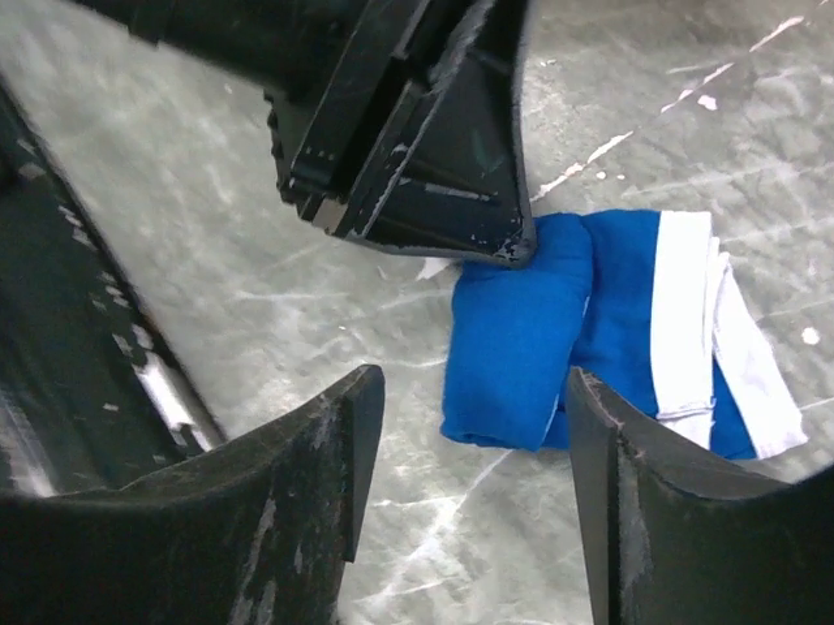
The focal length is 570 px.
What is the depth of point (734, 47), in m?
0.258
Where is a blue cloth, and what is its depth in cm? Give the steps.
Location: (550, 318)
Edges: (453, 329), (648, 331)
Size in the image = √((648 - 453)² + (331 - 329)²) = 195 px
Physical size ≈ 7.2 cm
Depth = focal length · physical size / size in the image = 570 · 7.2 / 195 = 21.0 cm
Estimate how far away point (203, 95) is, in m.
0.256
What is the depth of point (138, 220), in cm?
24.7
